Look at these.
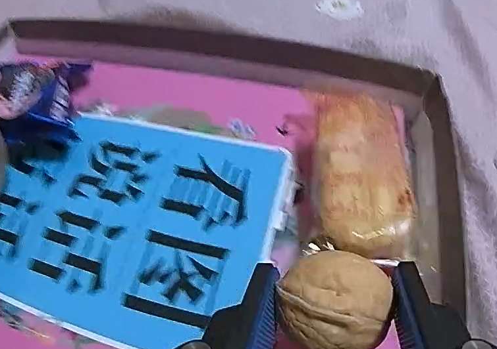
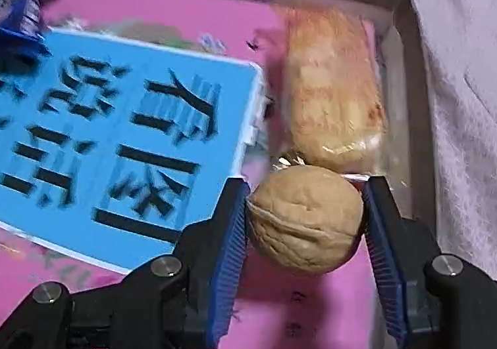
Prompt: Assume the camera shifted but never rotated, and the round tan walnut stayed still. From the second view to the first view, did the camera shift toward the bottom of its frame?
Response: No.

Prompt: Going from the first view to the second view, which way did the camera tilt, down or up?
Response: Down.

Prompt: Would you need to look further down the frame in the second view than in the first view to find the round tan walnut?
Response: No.

